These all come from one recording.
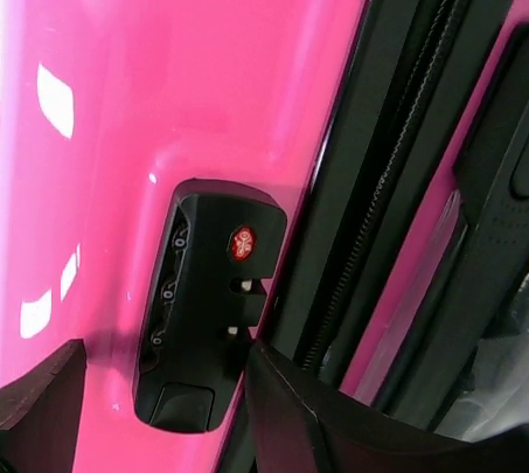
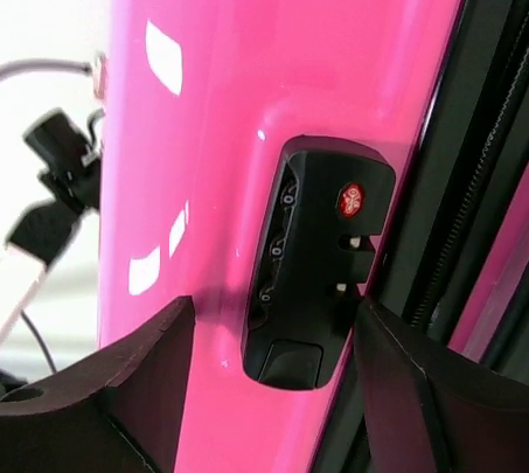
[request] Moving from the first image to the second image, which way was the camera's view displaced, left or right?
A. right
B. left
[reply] B
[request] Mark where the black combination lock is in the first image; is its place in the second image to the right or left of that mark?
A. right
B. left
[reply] A
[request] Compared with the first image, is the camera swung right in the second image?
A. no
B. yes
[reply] A
